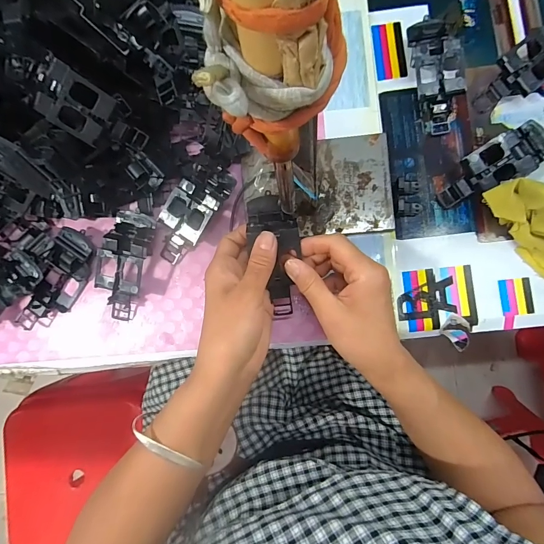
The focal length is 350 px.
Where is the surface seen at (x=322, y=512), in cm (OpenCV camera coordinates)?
(3.9, 18.2, 25.6)

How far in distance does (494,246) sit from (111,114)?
1.240ft

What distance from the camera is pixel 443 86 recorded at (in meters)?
0.334

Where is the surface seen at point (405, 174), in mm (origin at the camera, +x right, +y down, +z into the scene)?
(137, -99, 352)

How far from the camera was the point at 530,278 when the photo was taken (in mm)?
333

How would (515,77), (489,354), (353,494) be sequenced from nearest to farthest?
(353,494) < (515,77) < (489,354)

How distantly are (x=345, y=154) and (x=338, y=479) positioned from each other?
0.301m

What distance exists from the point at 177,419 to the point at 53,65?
0.958 ft

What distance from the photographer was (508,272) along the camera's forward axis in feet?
1.101

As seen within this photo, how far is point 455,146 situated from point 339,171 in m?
0.123

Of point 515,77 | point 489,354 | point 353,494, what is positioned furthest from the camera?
point 489,354

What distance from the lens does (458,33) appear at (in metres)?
0.359

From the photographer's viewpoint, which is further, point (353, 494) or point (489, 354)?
point (489, 354)

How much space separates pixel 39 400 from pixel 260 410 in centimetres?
55.3

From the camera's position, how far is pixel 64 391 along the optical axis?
0.728 metres

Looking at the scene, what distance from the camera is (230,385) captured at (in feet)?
0.889

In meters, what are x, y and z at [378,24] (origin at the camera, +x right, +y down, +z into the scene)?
(0.114, -0.262, 0.372)

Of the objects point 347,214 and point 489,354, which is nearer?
point 347,214

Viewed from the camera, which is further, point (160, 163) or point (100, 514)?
point (160, 163)

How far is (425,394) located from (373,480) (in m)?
0.084

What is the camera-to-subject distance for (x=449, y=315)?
1.107 ft

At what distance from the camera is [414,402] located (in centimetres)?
28.9

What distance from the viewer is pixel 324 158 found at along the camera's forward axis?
358 mm
